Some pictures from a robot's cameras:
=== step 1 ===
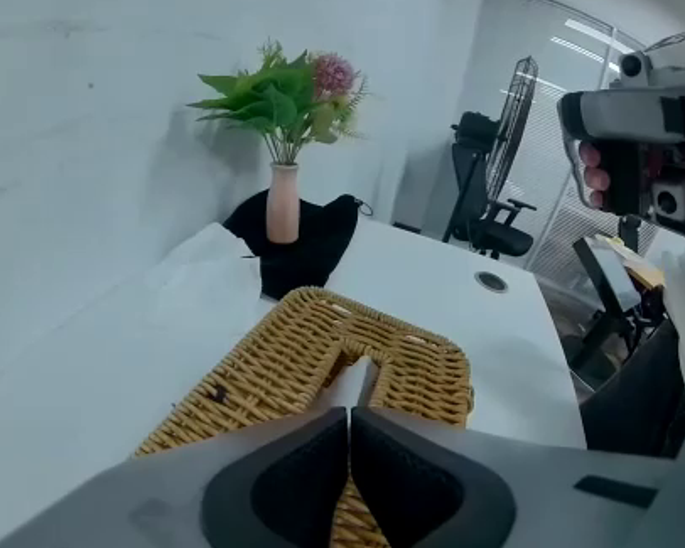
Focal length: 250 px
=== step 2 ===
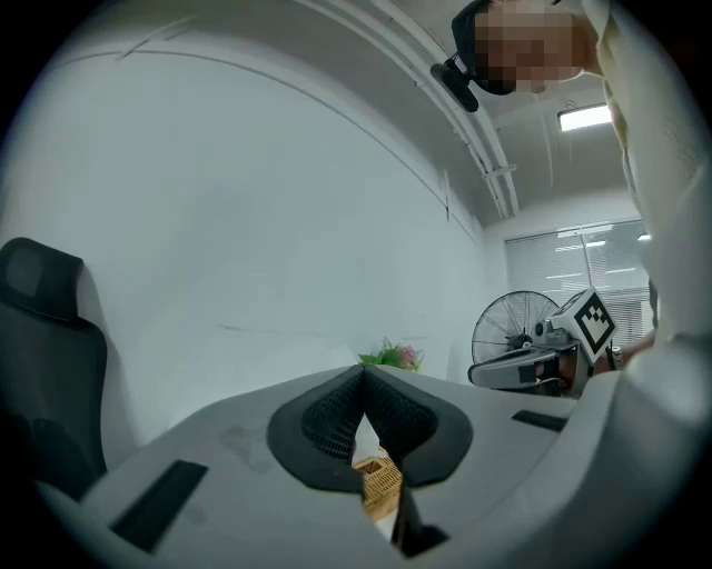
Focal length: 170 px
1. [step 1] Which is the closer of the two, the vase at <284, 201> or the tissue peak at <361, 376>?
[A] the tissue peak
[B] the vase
[A] the tissue peak
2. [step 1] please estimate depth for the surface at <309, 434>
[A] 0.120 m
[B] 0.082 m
[B] 0.082 m
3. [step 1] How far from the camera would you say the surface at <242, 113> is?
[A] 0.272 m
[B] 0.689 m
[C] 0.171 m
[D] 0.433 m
[A] 0.272 m
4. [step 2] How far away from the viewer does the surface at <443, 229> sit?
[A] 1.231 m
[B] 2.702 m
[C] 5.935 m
[A] 1.231 m
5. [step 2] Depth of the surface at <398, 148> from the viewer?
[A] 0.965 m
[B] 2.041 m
[A] 0.965 m
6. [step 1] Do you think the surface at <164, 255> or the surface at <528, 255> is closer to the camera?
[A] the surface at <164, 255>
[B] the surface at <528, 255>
[A] the surface at <164, 255>
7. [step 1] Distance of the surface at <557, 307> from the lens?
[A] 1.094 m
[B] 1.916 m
[B] 1.916 m
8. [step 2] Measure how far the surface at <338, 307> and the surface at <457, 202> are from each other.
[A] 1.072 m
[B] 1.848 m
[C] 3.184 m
[B] 1.848 m
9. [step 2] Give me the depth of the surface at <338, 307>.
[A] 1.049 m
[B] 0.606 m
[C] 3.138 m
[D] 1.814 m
[B] 0.606 m
